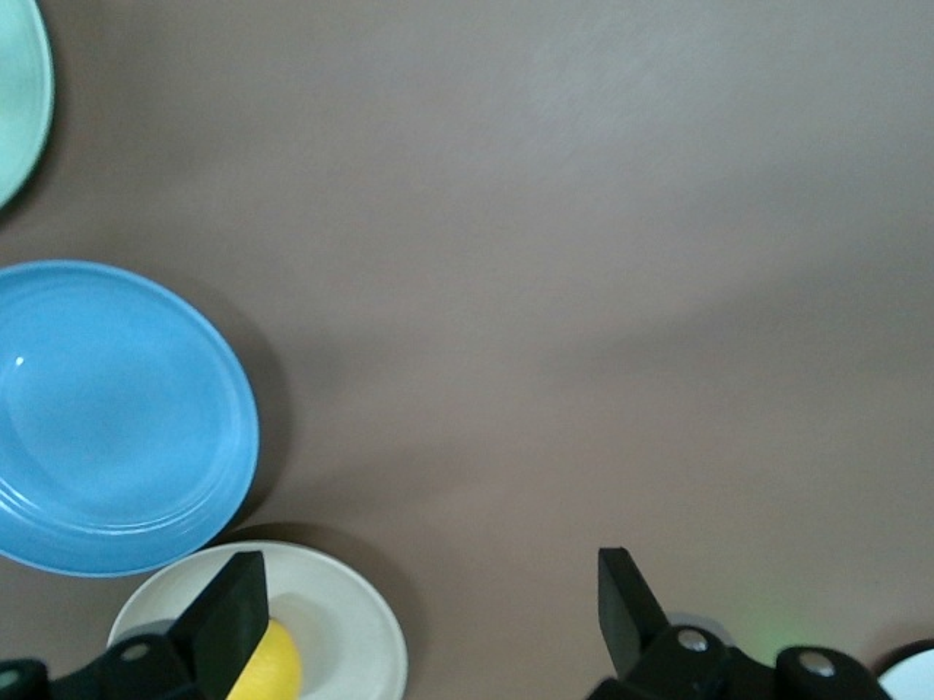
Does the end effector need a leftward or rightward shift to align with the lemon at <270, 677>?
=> left
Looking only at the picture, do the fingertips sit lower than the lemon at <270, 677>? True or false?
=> false
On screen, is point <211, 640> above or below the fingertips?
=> below
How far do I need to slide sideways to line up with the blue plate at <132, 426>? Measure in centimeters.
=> left: 20.3 centimeters
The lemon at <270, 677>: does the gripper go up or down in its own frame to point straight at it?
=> down
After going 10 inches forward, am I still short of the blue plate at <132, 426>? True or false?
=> false
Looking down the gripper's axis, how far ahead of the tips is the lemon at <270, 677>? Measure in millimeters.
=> 181 millimeters
